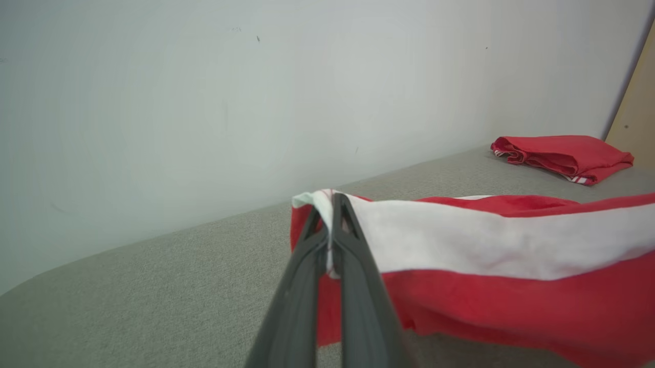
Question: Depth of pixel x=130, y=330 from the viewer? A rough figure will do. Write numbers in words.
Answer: twenty-one centimetres

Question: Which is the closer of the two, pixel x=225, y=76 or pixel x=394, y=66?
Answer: pixel x=225, y=76

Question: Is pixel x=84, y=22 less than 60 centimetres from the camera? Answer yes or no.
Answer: yes

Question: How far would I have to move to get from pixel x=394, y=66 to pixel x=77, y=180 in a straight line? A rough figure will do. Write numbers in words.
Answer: sixty-two centimetres

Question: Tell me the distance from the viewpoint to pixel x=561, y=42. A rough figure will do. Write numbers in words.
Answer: seventy-two centimetres

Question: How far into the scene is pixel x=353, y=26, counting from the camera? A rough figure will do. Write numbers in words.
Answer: forty-seven centimetres

